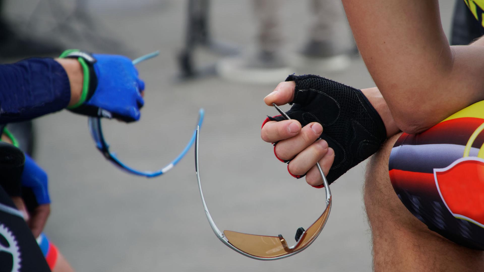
Do you know how wide the blue fingerless cycling glove at (109, 86) is? A rough figure will do.
Answer: About 9 cm, judging by the image.
Do you know how wide the black fingerless cycling glove at (338, 120) is? A rough figure will do.
Answer: About 11 cm, judging by the image.
Do you know how wide the blue sunglasses at (113, 156) is? A rough figure will do.
Answer: About 13 cm, judging by the image.
Do you know how wide the curved sunglasses frame at (227, 240) is? A rough figure will do.
Answer: About 14 cm, judging by the image.
How far is the blue fingerless cycling glove at (109, 86) from me, looking through this camera? A rough figure will do.
Answer: I'd say 86 cm.
